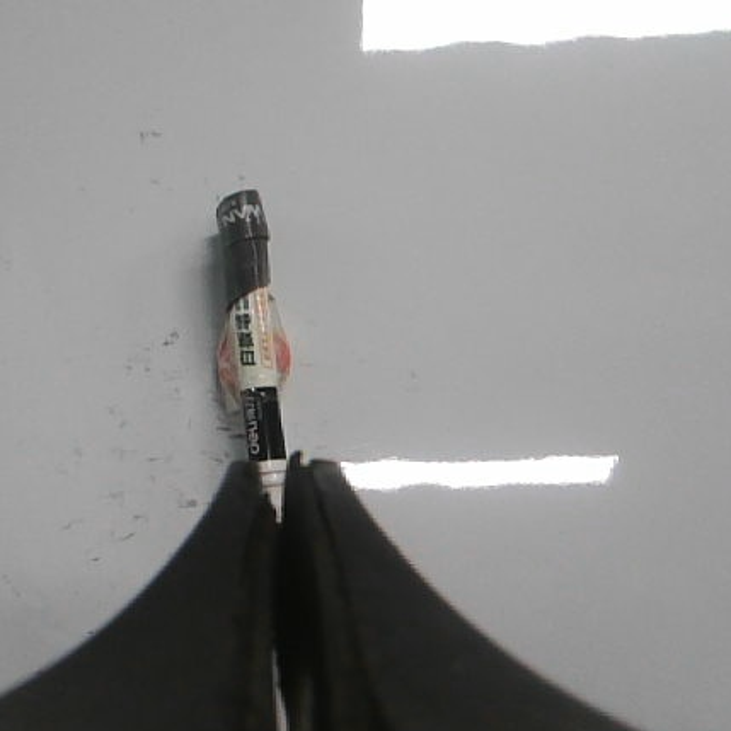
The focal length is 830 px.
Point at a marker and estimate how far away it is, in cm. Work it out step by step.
Position in the image: (254, 351)
Opposite edges: (218, 349), (288, 349)
Apparent size = 288 - 218 = 70 px
Actual size: about 2.8 cm
Distance from the camera = focal length * actual size / apparent size = 830 * 2.8 / 70 = 33.2 cm
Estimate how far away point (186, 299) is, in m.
0.354
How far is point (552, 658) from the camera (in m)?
0.323
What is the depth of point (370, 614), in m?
0.078
